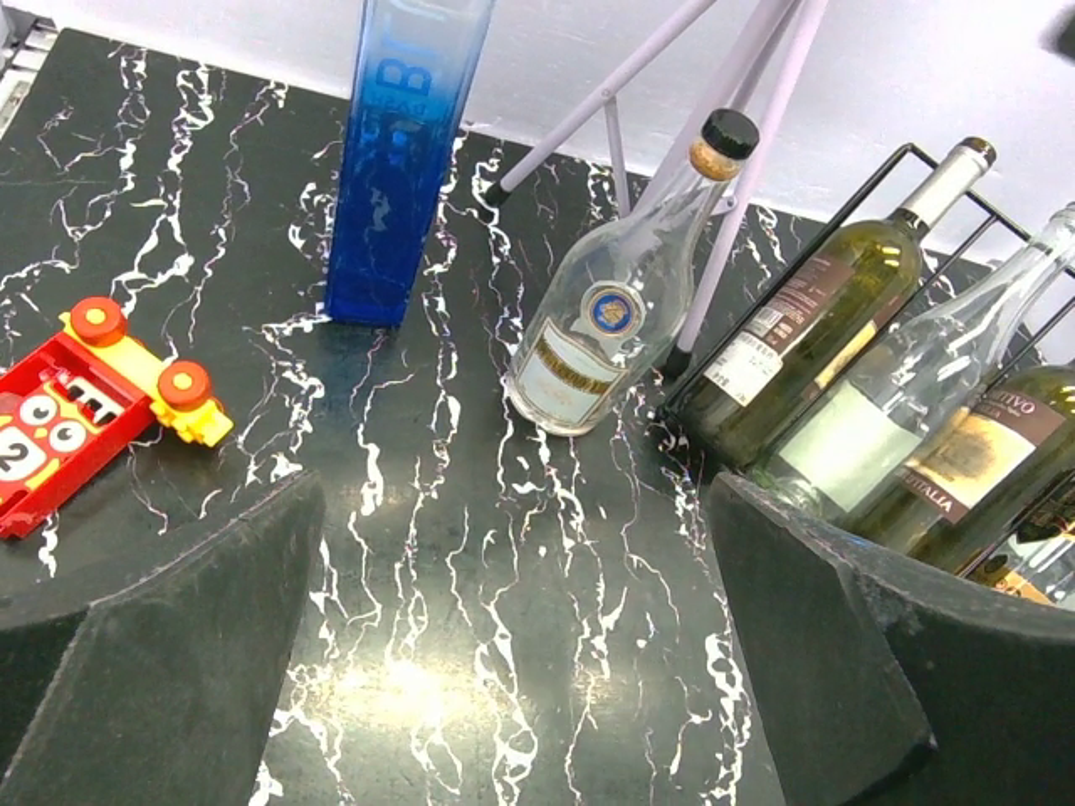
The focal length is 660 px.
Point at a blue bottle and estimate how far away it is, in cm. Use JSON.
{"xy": [420, 46], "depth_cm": 32.6}
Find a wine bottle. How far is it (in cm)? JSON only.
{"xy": [827, 311], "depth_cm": 47.2}
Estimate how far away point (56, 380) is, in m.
0.37
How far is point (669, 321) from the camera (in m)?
0.41
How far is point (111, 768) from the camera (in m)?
0.07
